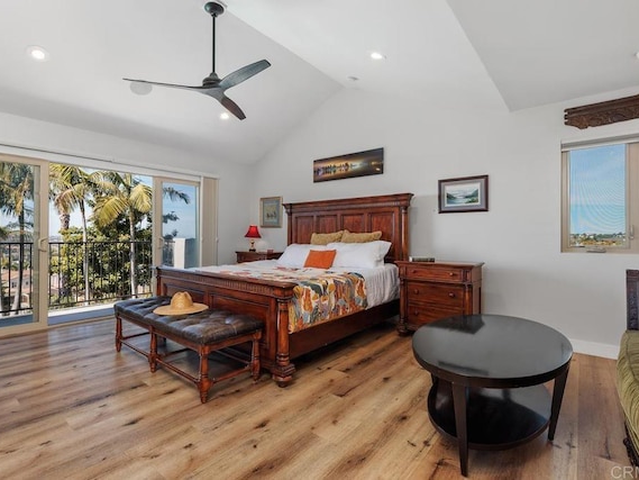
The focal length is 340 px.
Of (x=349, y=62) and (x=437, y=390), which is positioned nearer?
(x=437, y=390)

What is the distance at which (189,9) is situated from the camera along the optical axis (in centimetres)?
304

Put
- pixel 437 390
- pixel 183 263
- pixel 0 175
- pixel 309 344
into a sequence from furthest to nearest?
1. pixel 183 263
2. pixel 0 175
3. pixel 309 344
4. pixel 437 390

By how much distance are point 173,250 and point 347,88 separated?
11.9ft

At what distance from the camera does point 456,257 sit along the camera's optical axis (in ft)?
13.1

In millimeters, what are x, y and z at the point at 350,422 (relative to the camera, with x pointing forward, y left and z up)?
(2061, -189, -1098)

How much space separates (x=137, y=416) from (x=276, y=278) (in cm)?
149

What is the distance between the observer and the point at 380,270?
3790mm

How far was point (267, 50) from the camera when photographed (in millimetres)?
3844

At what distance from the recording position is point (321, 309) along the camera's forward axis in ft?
9.44

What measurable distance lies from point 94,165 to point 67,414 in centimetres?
333

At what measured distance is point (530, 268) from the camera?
355 centimetres

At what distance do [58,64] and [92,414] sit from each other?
125 inches

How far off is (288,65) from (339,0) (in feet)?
6.48

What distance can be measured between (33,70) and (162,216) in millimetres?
2289

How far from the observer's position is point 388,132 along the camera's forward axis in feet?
14.9

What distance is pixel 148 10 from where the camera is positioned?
117 inches

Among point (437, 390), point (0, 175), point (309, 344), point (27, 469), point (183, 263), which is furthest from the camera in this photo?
point (183, 263)

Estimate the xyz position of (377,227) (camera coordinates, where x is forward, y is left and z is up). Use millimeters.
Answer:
(4477, -762, 162)

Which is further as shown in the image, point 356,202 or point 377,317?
point 356,202

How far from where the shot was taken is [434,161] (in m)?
4.17

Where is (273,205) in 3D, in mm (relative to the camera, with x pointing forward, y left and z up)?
(5905, 804, 607)

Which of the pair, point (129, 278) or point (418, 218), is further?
point (129, 278)
